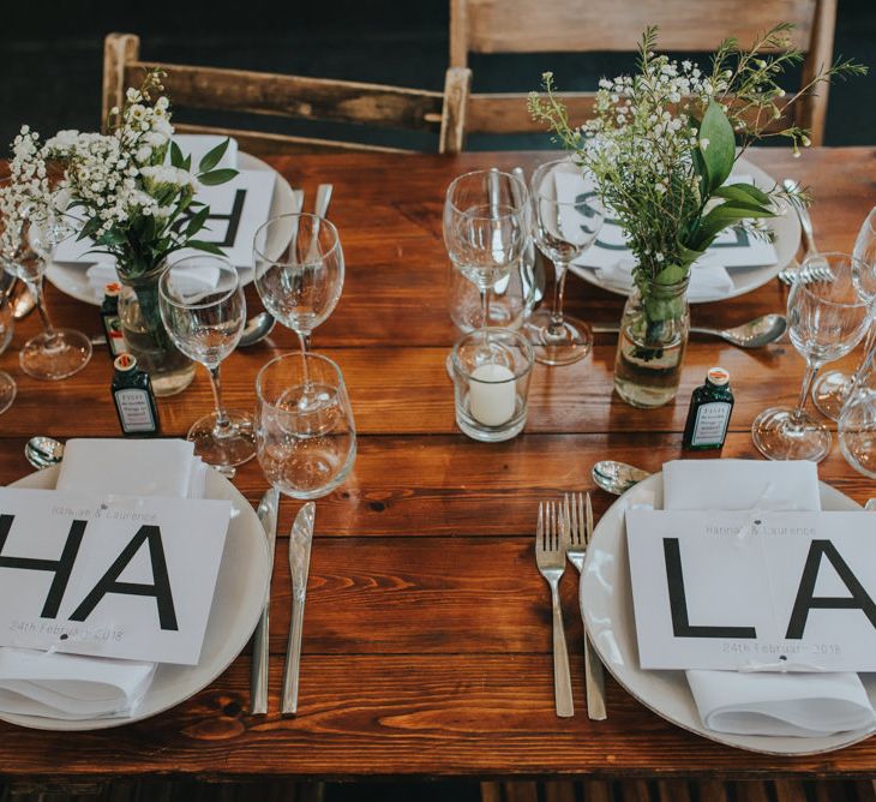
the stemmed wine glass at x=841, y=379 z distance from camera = 1.44 metres
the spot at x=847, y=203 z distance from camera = 1.61 metres
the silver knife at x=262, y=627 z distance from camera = 1.23 metres
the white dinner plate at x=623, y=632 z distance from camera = 1.20 metres
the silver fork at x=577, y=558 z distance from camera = 1.28 metres
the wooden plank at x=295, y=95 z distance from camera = 1.80 metres
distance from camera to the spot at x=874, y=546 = 1.23 metres
